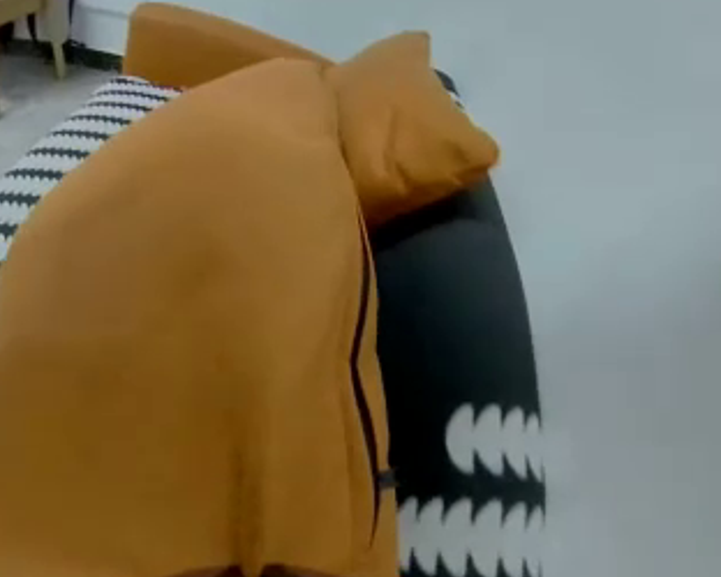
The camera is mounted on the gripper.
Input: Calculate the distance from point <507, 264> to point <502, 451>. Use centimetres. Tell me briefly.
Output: About 18.3 centimeters apart.
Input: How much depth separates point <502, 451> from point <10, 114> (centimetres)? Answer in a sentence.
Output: Point <10, 114> is farther by 64.8 centimeters.
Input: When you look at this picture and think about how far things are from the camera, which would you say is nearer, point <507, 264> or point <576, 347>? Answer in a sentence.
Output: The nearer one is point <576, 347>.
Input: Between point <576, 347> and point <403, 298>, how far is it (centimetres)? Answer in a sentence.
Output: It comes to 14.9 centimeters.
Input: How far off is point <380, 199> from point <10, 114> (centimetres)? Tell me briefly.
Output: Around 141.5 centimeters.
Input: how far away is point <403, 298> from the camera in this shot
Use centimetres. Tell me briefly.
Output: Approximately 33.7 centimeters.
